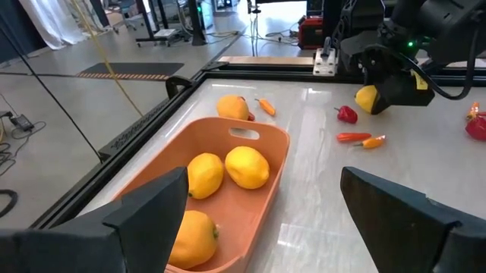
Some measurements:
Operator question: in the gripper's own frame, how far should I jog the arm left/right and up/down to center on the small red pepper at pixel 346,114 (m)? 0.171 metres to the right, then 0.054 metres down.
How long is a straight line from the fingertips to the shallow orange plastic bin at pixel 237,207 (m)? 0.221 metres.
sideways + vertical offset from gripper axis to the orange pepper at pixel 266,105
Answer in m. 0.031 metres to the right, then 0.053 metres down.
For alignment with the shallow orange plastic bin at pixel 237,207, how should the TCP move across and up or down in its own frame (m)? 0.021 metres to the left, then 0.137 metres down.
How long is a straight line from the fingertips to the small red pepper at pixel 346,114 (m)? 0.377 metres.
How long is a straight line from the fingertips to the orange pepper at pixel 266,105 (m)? 0.404 metres.
